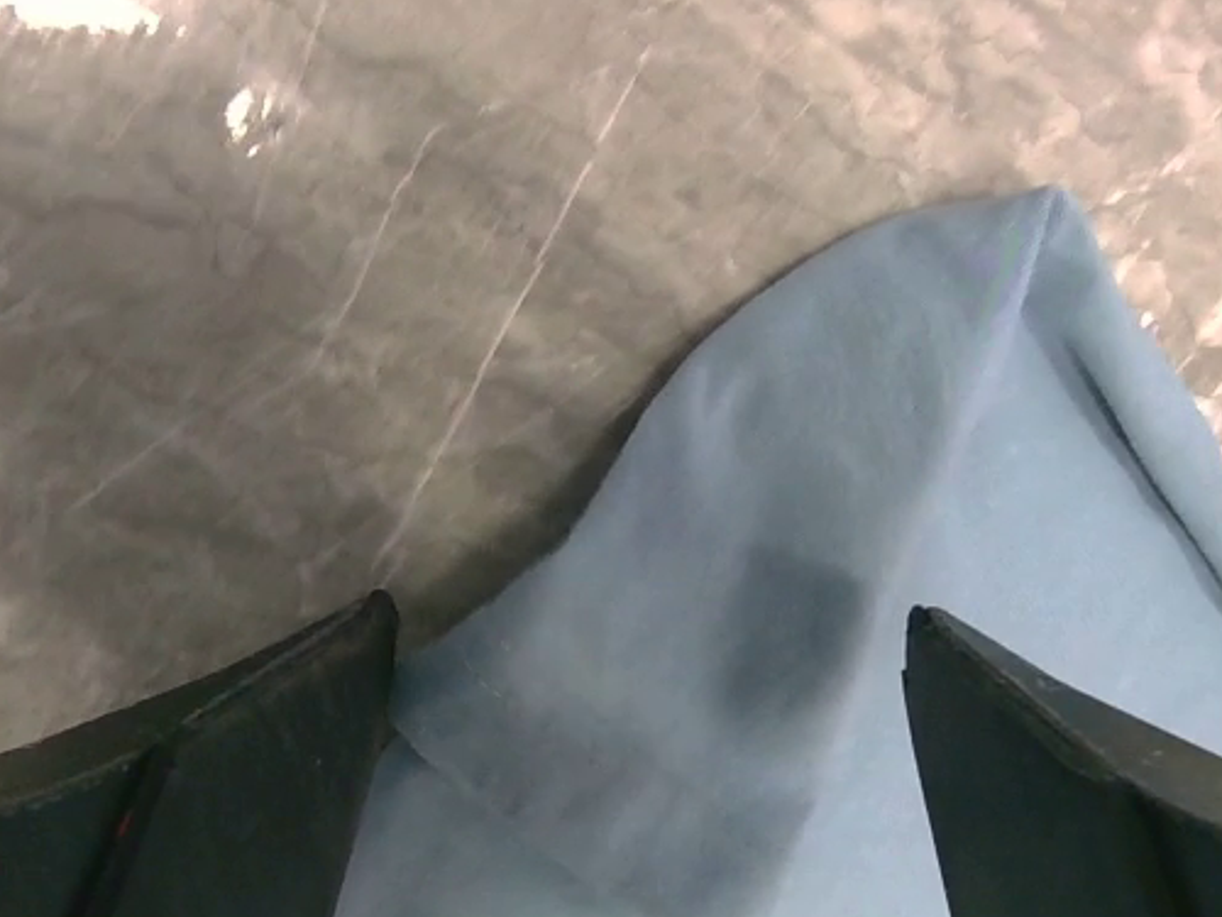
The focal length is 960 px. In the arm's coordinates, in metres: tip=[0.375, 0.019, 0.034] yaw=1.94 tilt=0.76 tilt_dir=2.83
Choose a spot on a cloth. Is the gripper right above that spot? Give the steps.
Cloth: pixel (646, 864)
Where the gripper would land: (594, 583)
Offset right in the image ≈ 0.005 m
Offset up in the image ≈ -0.054 m
Image right, in the arm's axes = (cos(yaw), sin(yaw)) = (cos(1.94), sin(1.94)) = (-0.361, 0.933)
Image up, in the arm's axes = (-sin(yaw), cos(yaw)) = (-0.933, -0.361)
Move = offset right × image right + offset up × image up = 0.005 × (-0.361, 0.933) + (-0.054) × (-0.933, -0.361) = (0.049, 0.024) m
Target = tip + move = (0.375, 0.019) + (0.049, 0.024) = (0.424, 0.043) m
Distance to move = √(0.049² + 0.024²) = 0.055 m
Lined up (within 0.02 m)? 0.055 ≥ 0.02, so no
